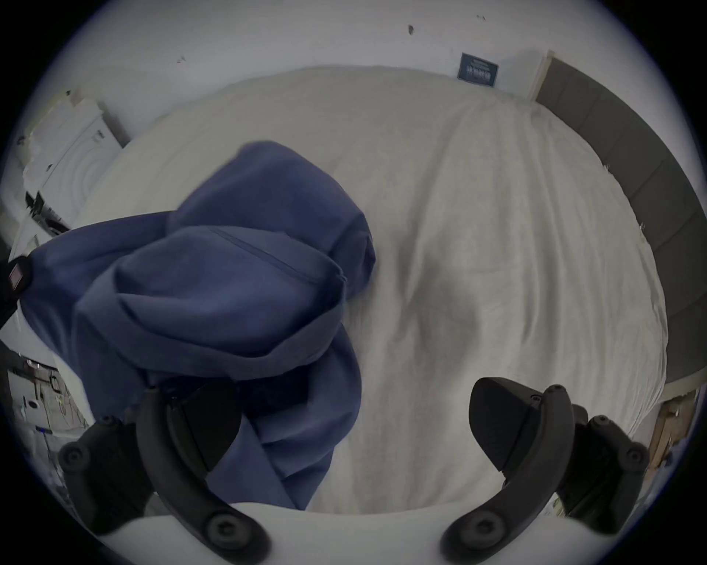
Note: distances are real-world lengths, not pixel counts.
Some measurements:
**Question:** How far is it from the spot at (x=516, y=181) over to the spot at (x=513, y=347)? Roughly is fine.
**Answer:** approximately 8 inches

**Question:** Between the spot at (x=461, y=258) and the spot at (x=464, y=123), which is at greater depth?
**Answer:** the spot at (x=464, y=123)

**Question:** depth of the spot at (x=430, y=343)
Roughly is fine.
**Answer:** approximately 6 inches

